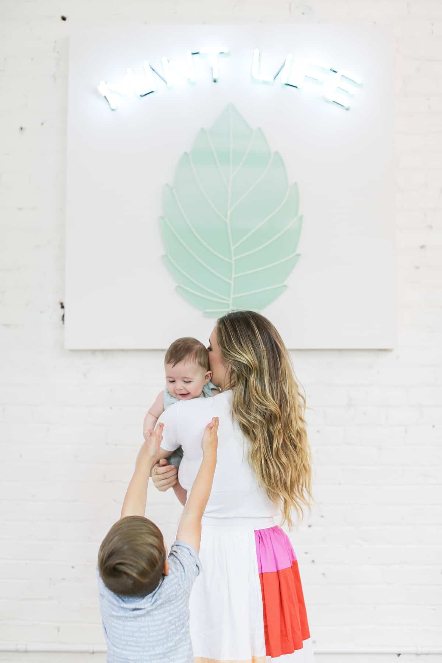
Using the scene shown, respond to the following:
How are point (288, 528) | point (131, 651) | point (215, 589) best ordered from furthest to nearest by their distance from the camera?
1. point (288, 528)
2. point (215, 589)
3. point (131, 651)

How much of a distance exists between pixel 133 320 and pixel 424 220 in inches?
51.6

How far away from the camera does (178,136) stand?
7.86 ft

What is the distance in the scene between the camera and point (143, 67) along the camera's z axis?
94.7 inches

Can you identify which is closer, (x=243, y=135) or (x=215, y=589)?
(x=215, y=589)

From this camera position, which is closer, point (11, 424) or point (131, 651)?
point (131, 651)

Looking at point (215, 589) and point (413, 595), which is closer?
point (215, 589)

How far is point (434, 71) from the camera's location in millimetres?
2436

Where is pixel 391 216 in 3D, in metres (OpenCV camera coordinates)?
(0.72, -0.48, 2.37)

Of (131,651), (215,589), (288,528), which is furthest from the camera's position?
(288,528)

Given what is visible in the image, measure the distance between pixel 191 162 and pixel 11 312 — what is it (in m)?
1.01

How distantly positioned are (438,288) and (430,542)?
1.06 meters

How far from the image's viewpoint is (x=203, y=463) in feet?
4.20

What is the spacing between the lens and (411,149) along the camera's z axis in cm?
243

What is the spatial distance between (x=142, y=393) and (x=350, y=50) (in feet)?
5.57

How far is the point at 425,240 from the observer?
2.42 meters

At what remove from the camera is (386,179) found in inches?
93.7

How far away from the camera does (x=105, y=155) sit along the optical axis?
2.39 meters

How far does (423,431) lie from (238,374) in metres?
1.24

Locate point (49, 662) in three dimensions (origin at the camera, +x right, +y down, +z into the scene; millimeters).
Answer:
(-704, 1362, 2324)

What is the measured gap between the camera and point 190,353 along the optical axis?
1.58 metres

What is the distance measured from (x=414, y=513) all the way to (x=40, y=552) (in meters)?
1.57

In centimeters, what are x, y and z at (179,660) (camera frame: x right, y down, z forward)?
(-8, 65, 111)
